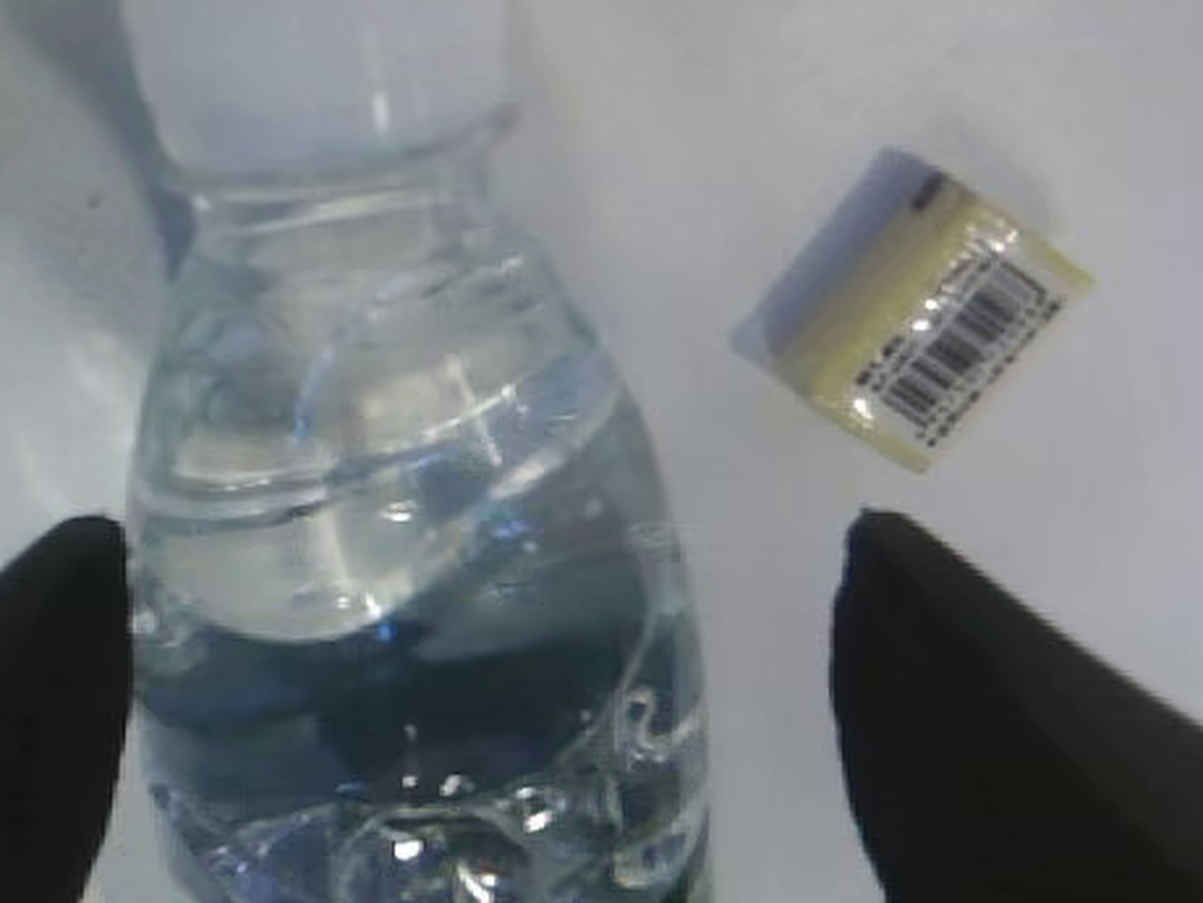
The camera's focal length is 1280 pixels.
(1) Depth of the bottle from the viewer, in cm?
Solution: Close to 11.5 cm.
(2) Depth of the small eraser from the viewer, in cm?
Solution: Close to 15.3 cm.
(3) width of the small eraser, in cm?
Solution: Somewhere near 3.1 cm.
